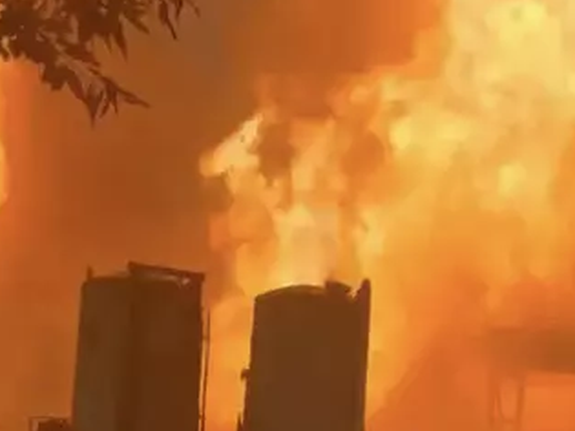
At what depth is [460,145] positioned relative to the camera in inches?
2049

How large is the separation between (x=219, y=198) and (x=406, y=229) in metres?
5.79

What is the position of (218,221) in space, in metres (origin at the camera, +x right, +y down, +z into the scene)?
(-2.06, 0.20, 51.72)

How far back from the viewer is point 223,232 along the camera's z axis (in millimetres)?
51465

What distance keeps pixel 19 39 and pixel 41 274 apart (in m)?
50.0

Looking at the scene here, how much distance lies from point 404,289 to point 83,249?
10.5 m

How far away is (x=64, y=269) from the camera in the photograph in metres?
55.0

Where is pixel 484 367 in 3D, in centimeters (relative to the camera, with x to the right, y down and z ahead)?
(649, 504, 5547)

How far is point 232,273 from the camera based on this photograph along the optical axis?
5080 centimetres

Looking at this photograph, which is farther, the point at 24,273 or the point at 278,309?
the point at 24,273

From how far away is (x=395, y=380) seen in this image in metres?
53.4

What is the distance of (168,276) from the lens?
92.9ft

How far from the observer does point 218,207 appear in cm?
5182

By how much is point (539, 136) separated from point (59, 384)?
1729 centimetres

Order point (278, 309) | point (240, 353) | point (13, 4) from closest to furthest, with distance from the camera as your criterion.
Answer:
point (13, 4), point (278, 309), point (240, 353)

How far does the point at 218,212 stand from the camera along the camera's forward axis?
5182cm

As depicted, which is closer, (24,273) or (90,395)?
(90,395)

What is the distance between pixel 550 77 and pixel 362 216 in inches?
281

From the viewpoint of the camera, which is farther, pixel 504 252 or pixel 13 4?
pixel 504 252

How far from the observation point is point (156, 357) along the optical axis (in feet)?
89.3

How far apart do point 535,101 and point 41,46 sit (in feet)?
153

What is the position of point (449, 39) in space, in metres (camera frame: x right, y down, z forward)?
(4.89, -5.32, 50.96)

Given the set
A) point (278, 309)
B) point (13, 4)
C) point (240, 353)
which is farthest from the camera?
point (240, 353)
